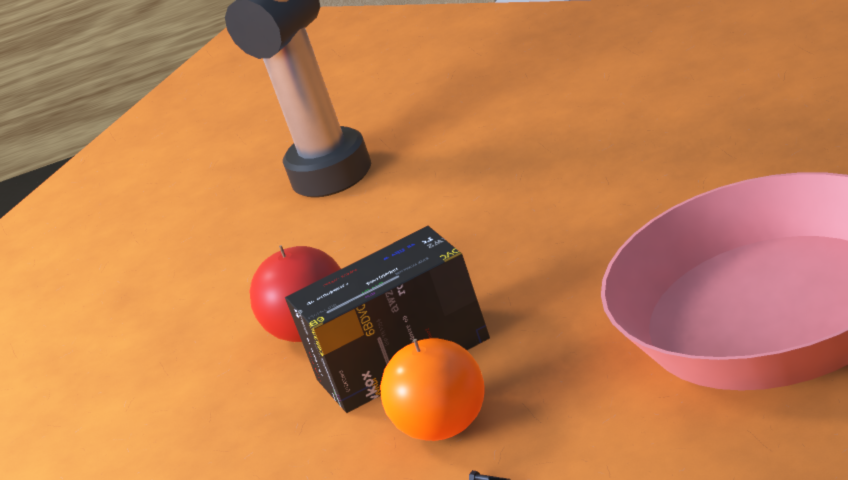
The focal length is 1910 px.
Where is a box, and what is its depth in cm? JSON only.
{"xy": [385, 313], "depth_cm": 144.1}
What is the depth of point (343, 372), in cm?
144.4
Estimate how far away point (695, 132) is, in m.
1.676
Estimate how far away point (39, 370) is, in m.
1.655
